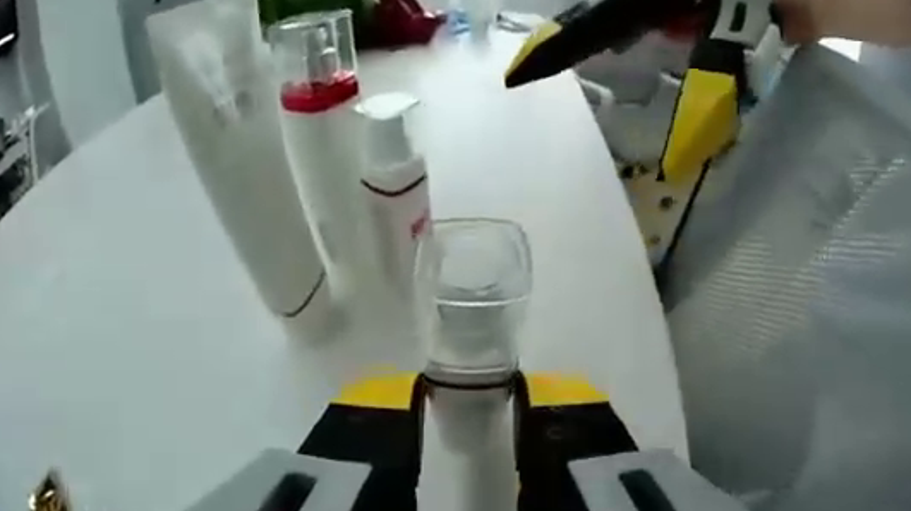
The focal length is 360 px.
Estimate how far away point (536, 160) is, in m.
0.37
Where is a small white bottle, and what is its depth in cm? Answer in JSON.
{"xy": [392, 167], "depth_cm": 16.8}
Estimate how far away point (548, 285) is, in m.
0.23
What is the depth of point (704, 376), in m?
0.16
